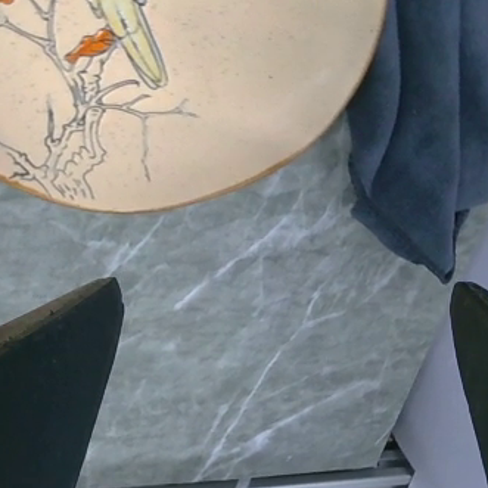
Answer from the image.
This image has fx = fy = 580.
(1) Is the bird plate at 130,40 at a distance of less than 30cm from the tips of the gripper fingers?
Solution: yep
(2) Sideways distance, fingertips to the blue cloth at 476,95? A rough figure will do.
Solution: right 10cm
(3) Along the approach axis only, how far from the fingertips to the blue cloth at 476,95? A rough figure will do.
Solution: 17cm
